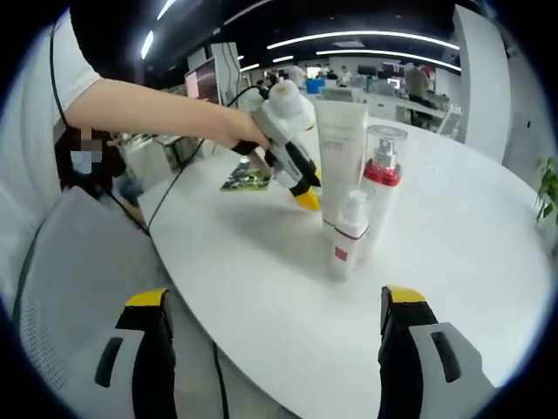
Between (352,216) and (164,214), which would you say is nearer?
(352,216)

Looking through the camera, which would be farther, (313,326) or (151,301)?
(313,326)

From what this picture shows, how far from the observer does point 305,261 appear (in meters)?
0.242

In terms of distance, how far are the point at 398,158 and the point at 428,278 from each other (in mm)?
173

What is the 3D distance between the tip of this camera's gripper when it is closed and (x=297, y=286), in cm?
9.6

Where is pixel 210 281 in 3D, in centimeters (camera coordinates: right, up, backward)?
(-9.2, -10.0, -23.4)

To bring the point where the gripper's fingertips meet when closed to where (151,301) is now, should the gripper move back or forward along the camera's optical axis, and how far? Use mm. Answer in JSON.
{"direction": "back", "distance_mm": 51}

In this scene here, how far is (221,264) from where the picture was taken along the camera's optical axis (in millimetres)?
258

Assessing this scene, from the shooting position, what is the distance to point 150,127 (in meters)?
0.199

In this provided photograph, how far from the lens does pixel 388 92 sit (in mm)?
2781

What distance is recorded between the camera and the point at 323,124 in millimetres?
176

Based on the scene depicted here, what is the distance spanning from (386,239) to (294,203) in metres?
0.178

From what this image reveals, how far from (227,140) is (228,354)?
0.288m

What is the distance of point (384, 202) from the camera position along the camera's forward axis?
0.526ft

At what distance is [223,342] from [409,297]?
19.1 cm

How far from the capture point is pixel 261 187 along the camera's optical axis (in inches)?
16.11

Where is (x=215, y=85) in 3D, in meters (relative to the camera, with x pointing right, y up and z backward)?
(-0.223, 0.459, -0.546)

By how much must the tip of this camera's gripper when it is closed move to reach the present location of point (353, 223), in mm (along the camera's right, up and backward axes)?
(57, 44, -26)

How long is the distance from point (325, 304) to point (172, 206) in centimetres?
40.4

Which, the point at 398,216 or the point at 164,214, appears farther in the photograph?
the point at 164,214

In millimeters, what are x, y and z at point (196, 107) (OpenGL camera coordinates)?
(-112, 144, -214)

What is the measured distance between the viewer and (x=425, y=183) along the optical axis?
0.334 metres

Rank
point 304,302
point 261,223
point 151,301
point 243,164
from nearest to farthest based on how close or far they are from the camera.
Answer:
point 151,301 → point 304,302 → point 261,223 → point 243,164

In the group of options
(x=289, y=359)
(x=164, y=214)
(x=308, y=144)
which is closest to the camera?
(x=289, y=359)

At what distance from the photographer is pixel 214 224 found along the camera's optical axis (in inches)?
13.03

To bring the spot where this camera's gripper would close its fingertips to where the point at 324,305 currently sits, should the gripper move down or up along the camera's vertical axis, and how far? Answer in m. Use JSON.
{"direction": "down", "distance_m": 0.055}

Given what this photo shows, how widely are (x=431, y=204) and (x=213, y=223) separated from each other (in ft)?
1.447
